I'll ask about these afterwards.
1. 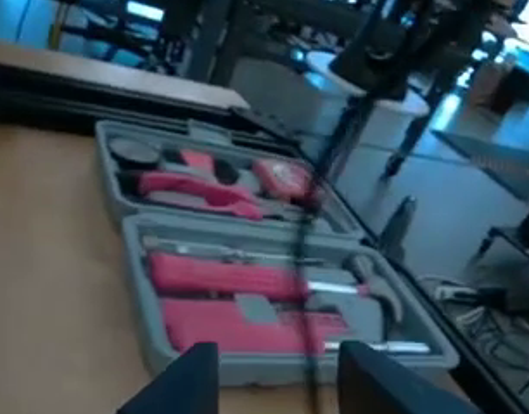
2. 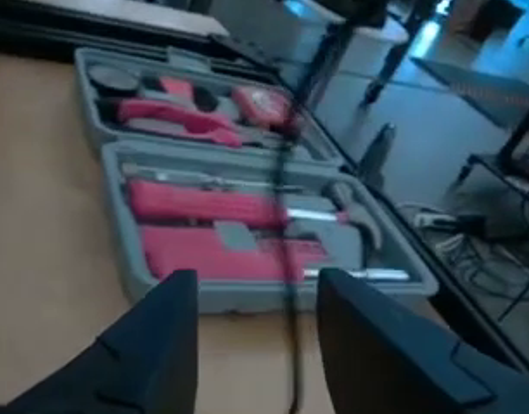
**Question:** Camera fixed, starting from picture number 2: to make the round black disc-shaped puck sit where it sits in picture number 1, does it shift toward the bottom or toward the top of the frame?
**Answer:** toward the bottom

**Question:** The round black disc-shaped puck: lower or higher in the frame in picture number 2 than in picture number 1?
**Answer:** higher

